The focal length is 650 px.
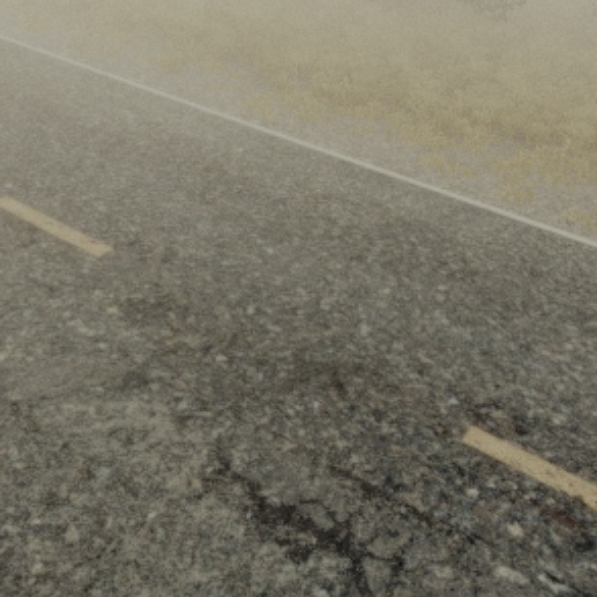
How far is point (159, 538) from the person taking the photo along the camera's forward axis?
3938mm

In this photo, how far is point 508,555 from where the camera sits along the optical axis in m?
3.86

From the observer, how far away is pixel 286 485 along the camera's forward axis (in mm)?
4199

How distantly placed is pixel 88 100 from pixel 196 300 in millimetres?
5143

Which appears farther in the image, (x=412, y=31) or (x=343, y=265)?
(x=412, y=31)

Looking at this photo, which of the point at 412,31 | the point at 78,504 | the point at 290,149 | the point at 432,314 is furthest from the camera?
the point at 412,31

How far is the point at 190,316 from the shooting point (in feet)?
17.8

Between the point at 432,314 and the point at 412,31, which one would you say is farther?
the point at 412,31

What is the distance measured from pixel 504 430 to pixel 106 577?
2.51m

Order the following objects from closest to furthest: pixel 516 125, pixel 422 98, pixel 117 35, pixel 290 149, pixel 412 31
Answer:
pixel 290 149 → pixel 516 125 → pixel 422 98 → pixel 117 35 → pixel 412 31

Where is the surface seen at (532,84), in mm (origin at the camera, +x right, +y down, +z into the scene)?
(4431, -4023, 11384)

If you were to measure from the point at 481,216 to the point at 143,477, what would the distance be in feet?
15.5

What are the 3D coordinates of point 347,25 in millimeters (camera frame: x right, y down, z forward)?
(1144, -6548, 14741)

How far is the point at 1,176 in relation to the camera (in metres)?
7.17

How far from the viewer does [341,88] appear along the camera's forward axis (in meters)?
10.7

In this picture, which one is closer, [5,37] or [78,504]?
[78,504]

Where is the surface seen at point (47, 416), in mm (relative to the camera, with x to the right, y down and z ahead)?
(-1530, 680, 4589)

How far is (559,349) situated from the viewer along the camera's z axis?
5.31 m

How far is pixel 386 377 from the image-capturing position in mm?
4946

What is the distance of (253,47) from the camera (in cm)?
1233

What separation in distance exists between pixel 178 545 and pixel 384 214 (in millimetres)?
4188

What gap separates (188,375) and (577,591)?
2.76 meters

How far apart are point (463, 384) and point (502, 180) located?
4.63 metres
